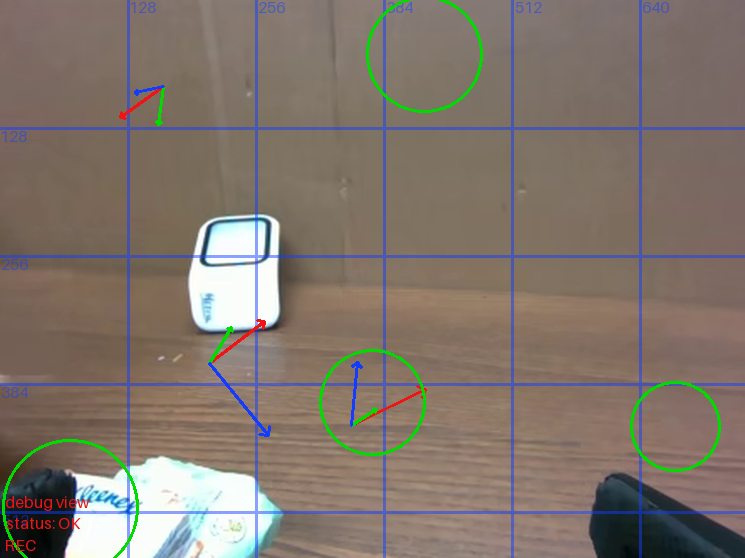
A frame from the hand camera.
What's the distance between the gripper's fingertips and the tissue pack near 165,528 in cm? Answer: 9.6
